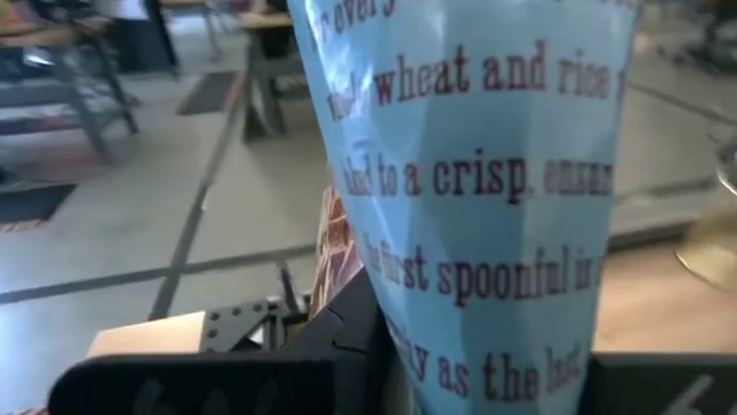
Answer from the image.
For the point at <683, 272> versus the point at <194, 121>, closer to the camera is the point at <683, 272>.
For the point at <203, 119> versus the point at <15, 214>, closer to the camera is the point at <15, 214>.
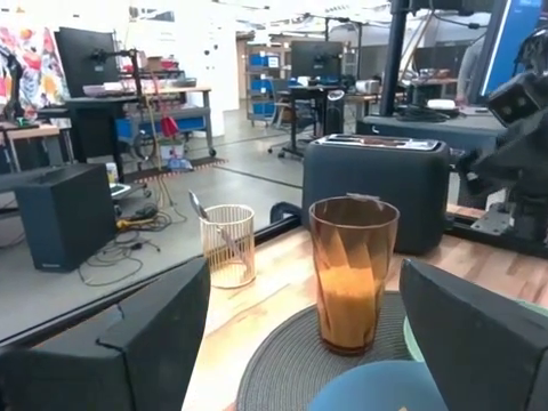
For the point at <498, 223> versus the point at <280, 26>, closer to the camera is the point at <498, 223>.
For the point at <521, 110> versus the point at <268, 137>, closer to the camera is the point at <521, 110>.
